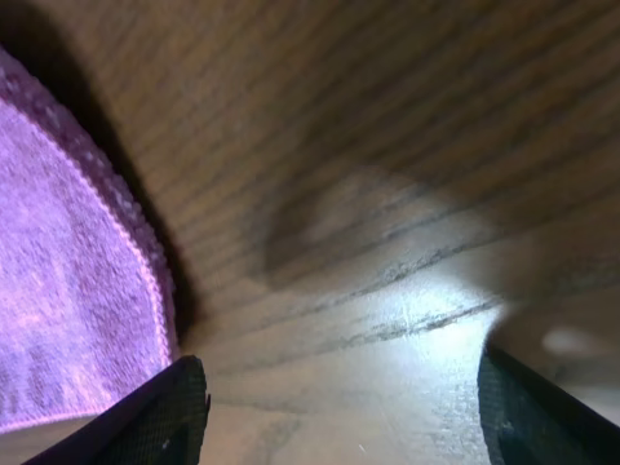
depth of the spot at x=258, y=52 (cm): 9
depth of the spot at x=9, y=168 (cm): 13
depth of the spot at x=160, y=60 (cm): 10
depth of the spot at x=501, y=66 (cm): 7
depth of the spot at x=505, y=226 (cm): 8
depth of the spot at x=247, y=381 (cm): 13
